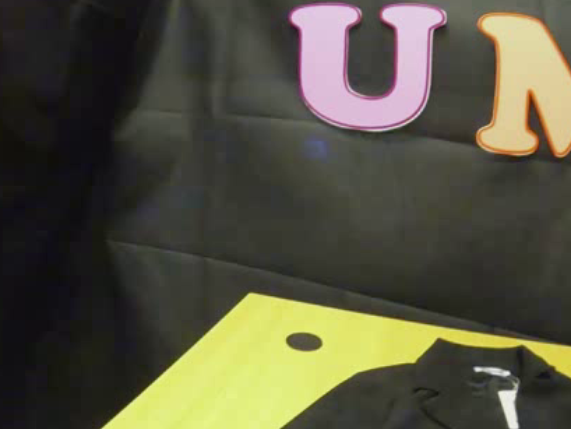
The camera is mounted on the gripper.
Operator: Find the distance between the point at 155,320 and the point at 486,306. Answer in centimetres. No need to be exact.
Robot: Approximately 73 centimetres.
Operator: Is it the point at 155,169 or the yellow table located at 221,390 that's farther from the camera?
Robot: My answer is the point at 155,169.
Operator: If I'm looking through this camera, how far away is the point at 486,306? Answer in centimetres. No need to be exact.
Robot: It's about 77 centimetres away.
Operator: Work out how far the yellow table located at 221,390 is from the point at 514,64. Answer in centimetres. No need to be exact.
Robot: Around 77 centimetres.
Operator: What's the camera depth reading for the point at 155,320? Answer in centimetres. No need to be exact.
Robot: Estimated at 98 centimetres.
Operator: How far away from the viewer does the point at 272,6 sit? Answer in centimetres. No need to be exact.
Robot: It's 84 centimetres away.
